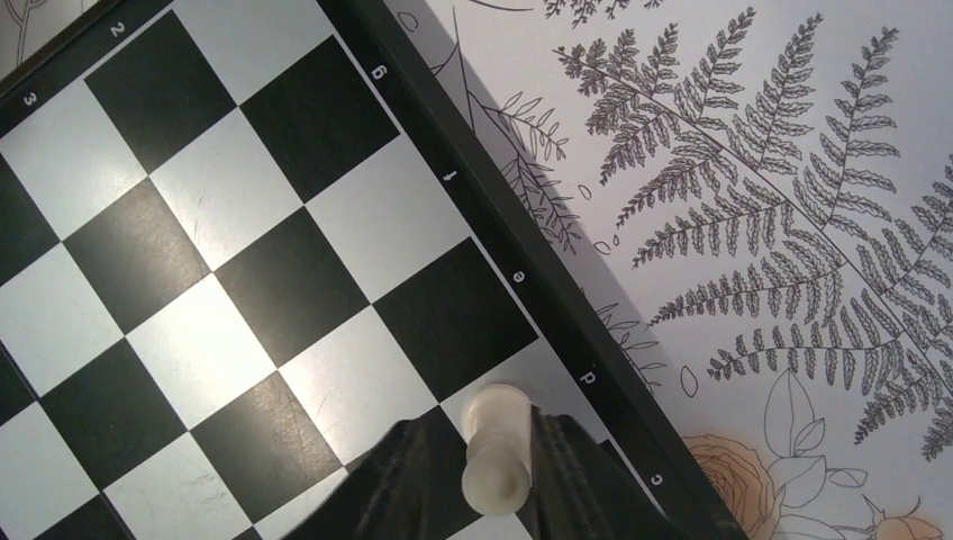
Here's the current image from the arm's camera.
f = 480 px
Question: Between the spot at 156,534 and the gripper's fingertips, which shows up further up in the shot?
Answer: In the shot, the gripper's fingertips appear further up.

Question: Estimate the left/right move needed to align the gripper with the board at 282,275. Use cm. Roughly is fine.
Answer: Estimate: 6 centimeters left.

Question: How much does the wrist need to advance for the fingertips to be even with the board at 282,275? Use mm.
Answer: The board at 282,275: 42 millimeters.

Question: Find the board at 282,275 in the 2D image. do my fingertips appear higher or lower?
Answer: In the 2D image, the fingertips appear lower than the board at 282,275.

